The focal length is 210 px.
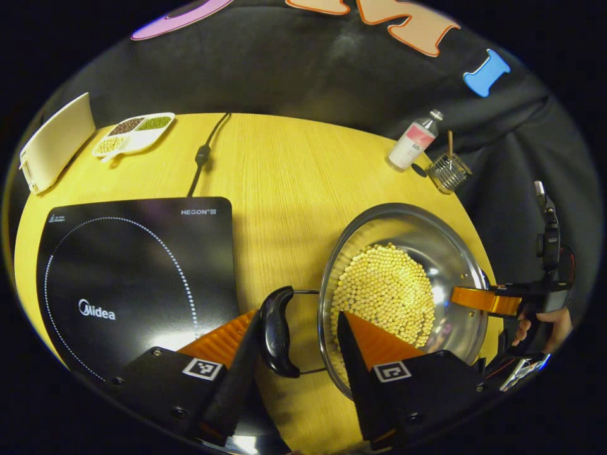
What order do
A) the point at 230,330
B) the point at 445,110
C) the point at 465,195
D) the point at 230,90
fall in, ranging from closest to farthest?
1. the point at 230,330
2. the point at 230,90
3. the point at 445,110
4. the point at 465,195

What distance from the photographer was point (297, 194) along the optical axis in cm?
27.7

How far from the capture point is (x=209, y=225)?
0.520 ft

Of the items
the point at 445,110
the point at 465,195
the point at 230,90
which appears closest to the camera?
the point at 230,90

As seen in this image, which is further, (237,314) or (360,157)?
(360,157)

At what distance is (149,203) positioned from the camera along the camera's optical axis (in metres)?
0.147

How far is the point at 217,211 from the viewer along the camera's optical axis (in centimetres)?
16.9

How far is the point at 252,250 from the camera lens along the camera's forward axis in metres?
0.212

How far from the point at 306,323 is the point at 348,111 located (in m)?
0.484

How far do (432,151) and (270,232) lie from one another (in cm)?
65.1

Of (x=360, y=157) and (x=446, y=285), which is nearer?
(x=446, y=285)

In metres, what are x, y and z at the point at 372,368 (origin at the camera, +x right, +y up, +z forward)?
(0.030, -0.068, 0.063)

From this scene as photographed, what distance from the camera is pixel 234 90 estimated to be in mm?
298

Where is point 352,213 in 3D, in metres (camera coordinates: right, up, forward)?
(0.072, 0.024, 0.290)

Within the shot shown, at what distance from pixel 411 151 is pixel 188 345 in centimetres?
46.6

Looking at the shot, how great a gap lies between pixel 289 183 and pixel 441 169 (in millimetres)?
417

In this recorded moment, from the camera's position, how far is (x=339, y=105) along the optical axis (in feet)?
1.234

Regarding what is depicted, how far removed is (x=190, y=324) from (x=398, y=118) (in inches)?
23.91

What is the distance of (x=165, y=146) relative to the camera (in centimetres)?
25.3

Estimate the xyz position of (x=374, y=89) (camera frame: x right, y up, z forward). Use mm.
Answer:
(158, 352, 330)

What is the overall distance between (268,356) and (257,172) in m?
0.257

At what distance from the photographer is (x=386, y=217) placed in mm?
204

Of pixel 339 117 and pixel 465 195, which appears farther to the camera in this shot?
pixel 465 195
